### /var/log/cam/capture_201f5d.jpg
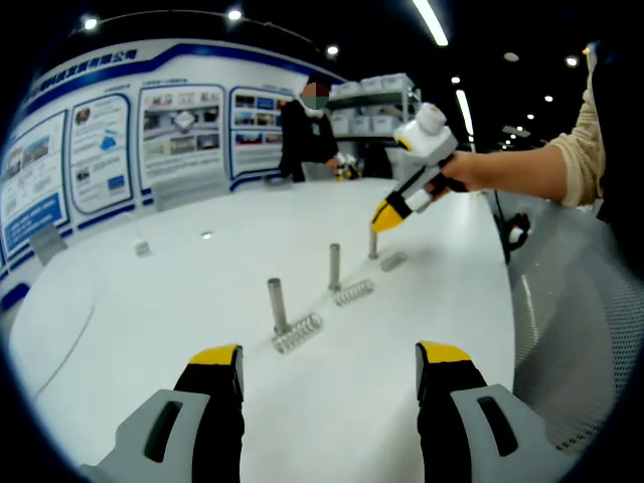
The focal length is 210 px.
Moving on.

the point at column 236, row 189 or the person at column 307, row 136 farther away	The point at column 236, row 189
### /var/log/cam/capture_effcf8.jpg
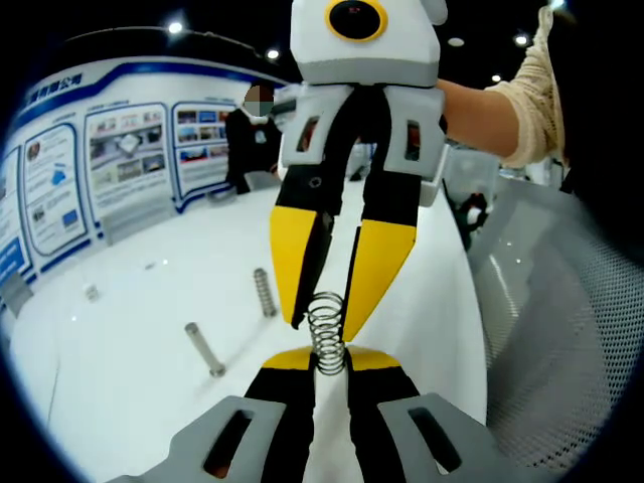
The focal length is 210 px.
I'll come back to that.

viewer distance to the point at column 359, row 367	0.08 metres
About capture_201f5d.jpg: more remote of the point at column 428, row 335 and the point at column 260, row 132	The point at column 260, row 132
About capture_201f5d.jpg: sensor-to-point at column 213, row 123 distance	1.72 metres
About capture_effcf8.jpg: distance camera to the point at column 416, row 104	0.08 metres
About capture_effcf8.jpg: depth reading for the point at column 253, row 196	1.14 metres
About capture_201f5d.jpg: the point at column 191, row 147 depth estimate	1.64 metres
